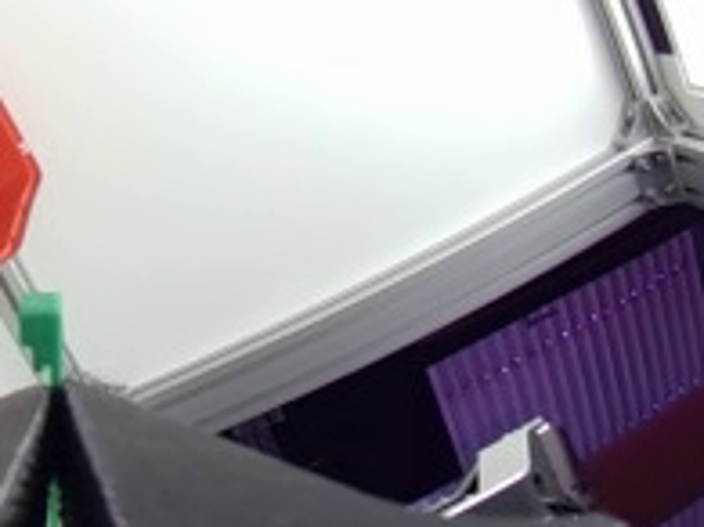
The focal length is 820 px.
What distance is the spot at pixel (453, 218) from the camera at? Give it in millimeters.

around 938 mm

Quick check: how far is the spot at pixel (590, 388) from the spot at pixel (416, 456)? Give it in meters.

around 1.111 m

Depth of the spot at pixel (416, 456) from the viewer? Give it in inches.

around 91.4 in

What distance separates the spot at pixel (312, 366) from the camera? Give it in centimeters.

around 91.1 cm

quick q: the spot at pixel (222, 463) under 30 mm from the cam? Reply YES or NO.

NO

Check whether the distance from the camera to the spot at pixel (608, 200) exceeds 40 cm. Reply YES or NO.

YES

